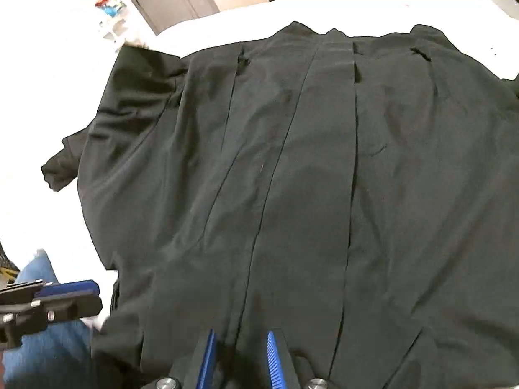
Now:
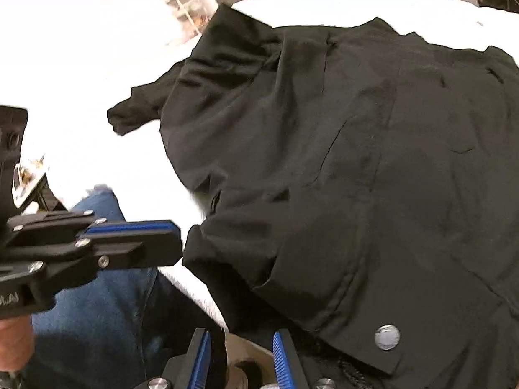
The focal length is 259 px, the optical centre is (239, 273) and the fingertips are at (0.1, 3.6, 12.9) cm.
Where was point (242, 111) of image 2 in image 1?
[147, 158]
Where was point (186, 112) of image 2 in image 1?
[97, 169]
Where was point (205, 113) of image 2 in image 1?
[113, 168]
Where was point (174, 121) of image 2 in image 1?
[86, 181]
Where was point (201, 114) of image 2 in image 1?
[110, 169]
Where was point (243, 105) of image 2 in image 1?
[148, 151]
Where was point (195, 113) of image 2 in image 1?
[104, 168]
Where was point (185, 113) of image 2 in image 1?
[95, 171]
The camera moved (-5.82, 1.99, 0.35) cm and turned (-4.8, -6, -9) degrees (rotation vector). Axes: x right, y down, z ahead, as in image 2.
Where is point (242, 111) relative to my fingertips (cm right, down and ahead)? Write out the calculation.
Match in image 1: (147, 158)
Lens distortion: too large to triangulate
Estimated depth: about 23.8 cm
Right of the camera: about 0.3 cm
Down from the camera: about -17.4 cm
Offset = (right, down, depth) - fingertips = (0.3, -17.4, 23.8) - (0.1, 3.6, 12.9) = (0.2, -21.0, 10.9) cm
Would closing now pinch that exact spot? no
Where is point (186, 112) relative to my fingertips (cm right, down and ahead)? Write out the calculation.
Match in image 1: (97, 169)
Lens distortion: too large to triangulate
Estimated depth: about 25.8 cm
Right of the camera: about -6.2 cm
Down from the camera: about -19.1 cm
Offset = (right, down, depth) - fingertips = (-6.2, -19.1, 25.8) - (0.1, 3.6, 12.9) = (-6.3, -22.7, 12.9) cm
Would closing now pinch that exact spot? no
